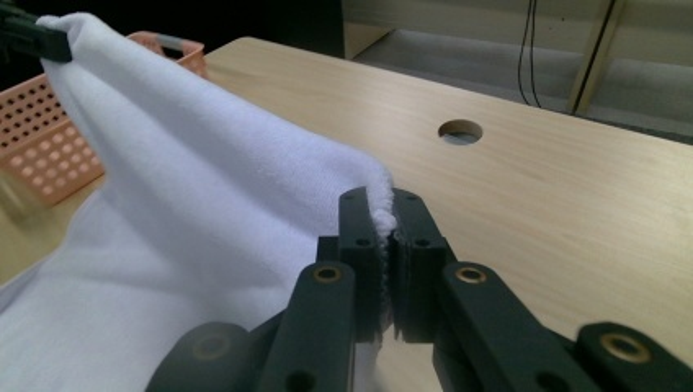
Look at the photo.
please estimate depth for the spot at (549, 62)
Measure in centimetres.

I'd say 155.9 cm.

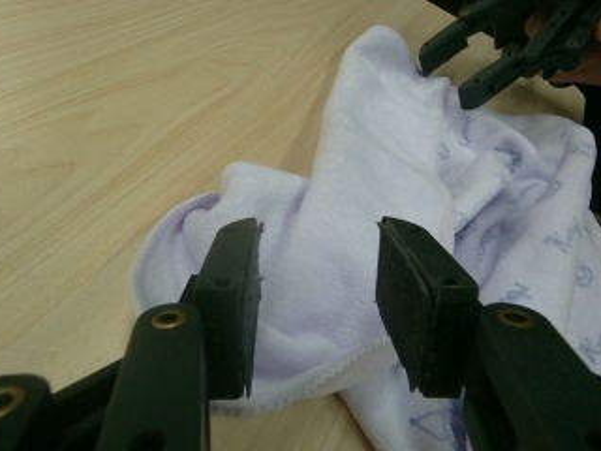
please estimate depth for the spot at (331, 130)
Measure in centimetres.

I'd say 22.8 cm.

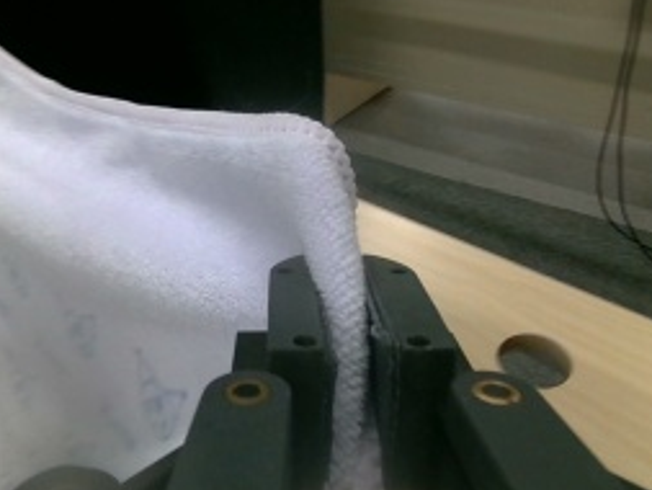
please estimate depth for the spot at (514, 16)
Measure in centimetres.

I'd say 132.6 cm.

